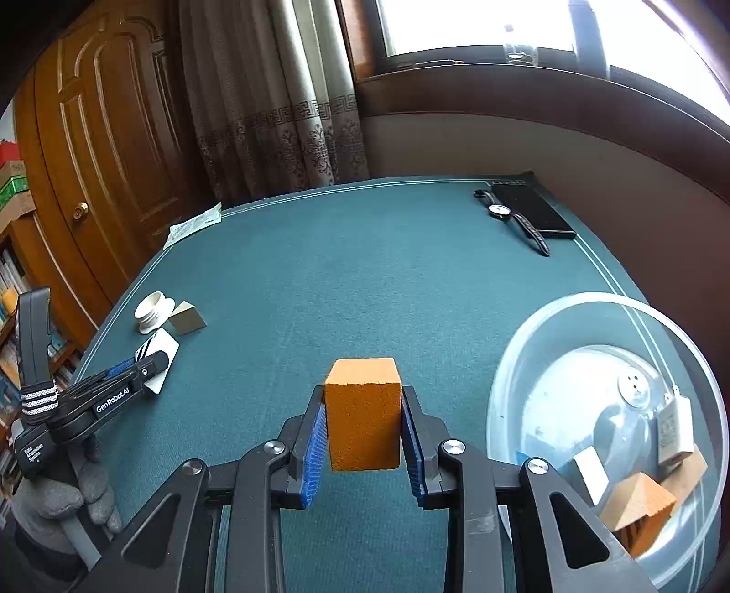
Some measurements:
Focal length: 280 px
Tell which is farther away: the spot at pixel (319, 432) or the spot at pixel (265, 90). the spot at pixel (265, 90)
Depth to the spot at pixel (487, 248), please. 28.3 cm
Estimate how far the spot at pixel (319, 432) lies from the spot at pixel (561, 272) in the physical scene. 27.8 cm
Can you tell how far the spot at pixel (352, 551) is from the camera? 11.6 cm
